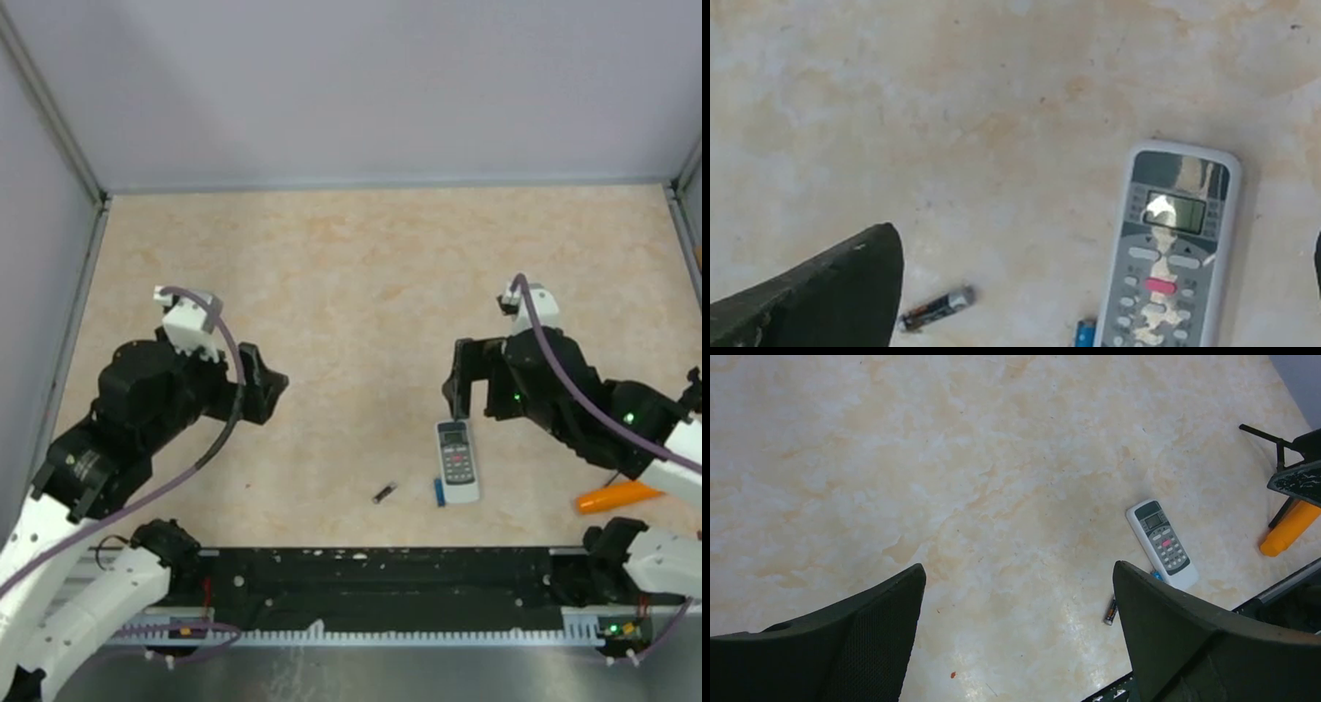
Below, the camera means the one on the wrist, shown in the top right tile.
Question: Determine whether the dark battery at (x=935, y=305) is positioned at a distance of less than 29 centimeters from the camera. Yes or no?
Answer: no

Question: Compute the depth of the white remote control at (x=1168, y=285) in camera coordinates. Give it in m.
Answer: around 0.311 meters

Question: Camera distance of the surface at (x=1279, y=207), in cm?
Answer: around 30.8 centimeters

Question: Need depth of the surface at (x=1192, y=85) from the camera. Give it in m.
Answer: around 0.324 meters

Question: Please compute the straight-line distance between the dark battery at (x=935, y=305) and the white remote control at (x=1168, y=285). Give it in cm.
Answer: around 12.3 centimeters

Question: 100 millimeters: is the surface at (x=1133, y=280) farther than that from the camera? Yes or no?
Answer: yes

